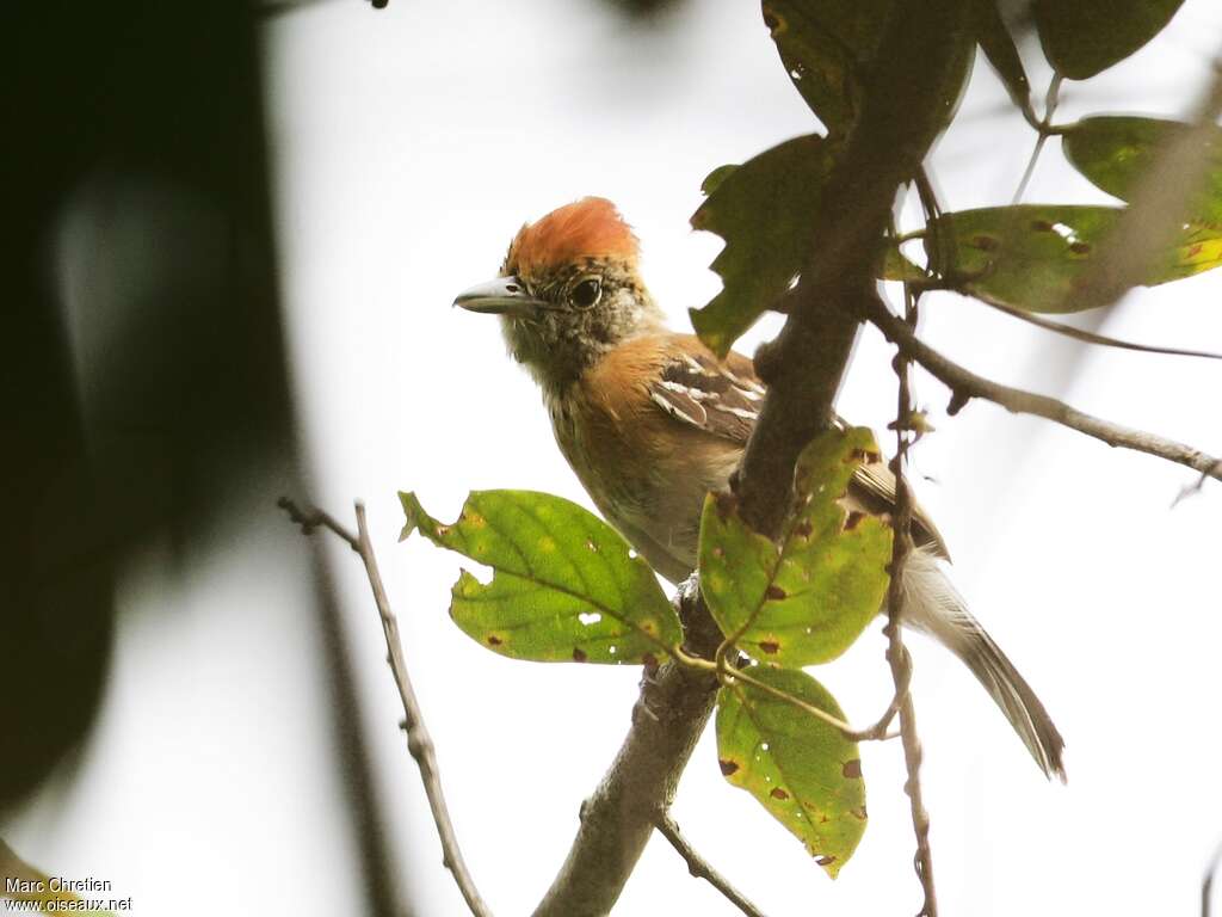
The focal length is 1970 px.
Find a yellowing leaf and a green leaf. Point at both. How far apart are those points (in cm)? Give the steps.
Yellowing leaf: at (803, 565), depth ≈ 35.5 cm
Green leaf: at (550, 580), depth ≈ 37.3 cm
Difference across the image ≈ 4.6 cm
Depth difference = 37.3 - 35.5 = 1.8 cm
Distance = √(difference across the image² + depth difference²) = √(4.6² + 1.8²) = 4.9 cm
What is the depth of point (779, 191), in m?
0.346
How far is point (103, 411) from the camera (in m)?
0.296
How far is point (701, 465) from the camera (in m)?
0.535
